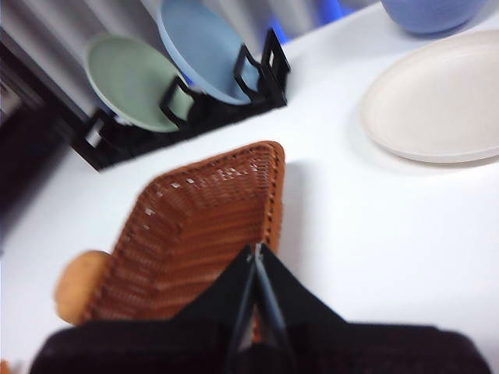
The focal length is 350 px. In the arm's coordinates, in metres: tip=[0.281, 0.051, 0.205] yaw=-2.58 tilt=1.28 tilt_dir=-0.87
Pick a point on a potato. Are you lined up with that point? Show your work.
Potato: at (74, 291)
Spot straight below the gripper: below the picture
Offset right in the picture ≈ -0.269 m
Offset up in the picture ≈ 0.141 m
Picture right, in the arm's axes = (cos(yaw), sin(yaw)) = (cos(-2.58), sin(-2.58)) = (-0.846, -0.533)
Picture up, in the arm's axes = (-sin(yaw), cos(yaw)) = (0.533, -0.846)
Move = offset right × picture right + offset up × picture up = -0.269 × (-0.846, -0.533) + 0.141 × (0.533, -0.846) = (0.303, 0.024) m
New position = tip + move = (0.281, 0.051) + (0.303, 0.024) = (0.584, 0.075) m
Length of the move = √(0.303² + 0.024²) = 0.304 m
Lined up (within 0.02 m)? 0.304 ≥ 0.02, so no
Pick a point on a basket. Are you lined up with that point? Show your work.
Basket: at (196, 226)
Spot straight below the gripper: below the picture
Offset right in the picture ≈ -0.153 m
Offset up in the picture ≈ 0.221 m
Picture right, in the arm's axes = (cos(yaw), sin(yaw)) = (cos(-2.58), sin(-2.58)) = (-0.846, -0.533)
Picture up, in the arm's axes = (-sin(yaw), cos(yaw)) = (0.533, -0.846)
Move = offset right × picture right + offset up × picture up = -0.153 × (-0.846, -0.533) + 0.221 × (0.533, -0.846) = (0.247, -0.105) m
New position = tip + move = (0.281, 0.051) + (0.247, -0.105) = (0.528, -0.054) m
Length of the move = √(0.247² + (-0.105)²) = 0.268 m
Lined up (within 0.02 m)? 0.268 ≥ 0.02, so no
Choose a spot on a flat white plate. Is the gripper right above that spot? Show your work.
Flat white plate: at (437, 109)
Spot straight below the gripper: below the picture
Offset right in the picture ≈ 0.144 m
Offset up in the picture ≈ 0.267 m
Picture right, in the arm's axes = (cos(yaw), sin(yaw)) = (cos(-2.58), sin(-2.58)) = (-0.846, -0.533)
Picture up, in the arm's axes = (-sin(yaw), cos(yaw)) = (0.533, -0.846)
Move = offset right × picture right + offset up × picture up = 0.144 × (-0.846, -0.533) + 0.267 × (0.533, -0.846) = (0.020, -0.303) m
New position = tip + move = (0.281, 0.051) + (0.020, -0.303) = (0.301, -0.252) m
Length of the move = √(0.020² + (-0.303)²) = 0.304 m
Lined up (within 0.02 m)? 0.304 ≥ 0.02, so no
